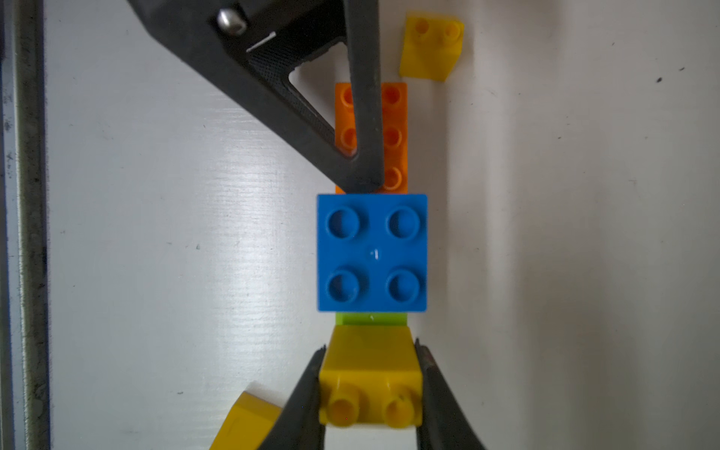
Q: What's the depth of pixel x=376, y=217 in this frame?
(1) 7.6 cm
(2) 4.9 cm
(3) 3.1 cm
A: (1)
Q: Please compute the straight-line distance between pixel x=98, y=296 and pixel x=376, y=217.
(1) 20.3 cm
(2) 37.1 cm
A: (1)
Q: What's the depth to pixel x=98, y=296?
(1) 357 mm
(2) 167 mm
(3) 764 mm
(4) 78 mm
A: (2)
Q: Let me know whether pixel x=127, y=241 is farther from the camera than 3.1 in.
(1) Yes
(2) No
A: (1)
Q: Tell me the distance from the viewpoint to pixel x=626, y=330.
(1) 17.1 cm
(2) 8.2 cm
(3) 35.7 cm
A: (1)
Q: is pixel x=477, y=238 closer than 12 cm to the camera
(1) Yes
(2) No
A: (2)
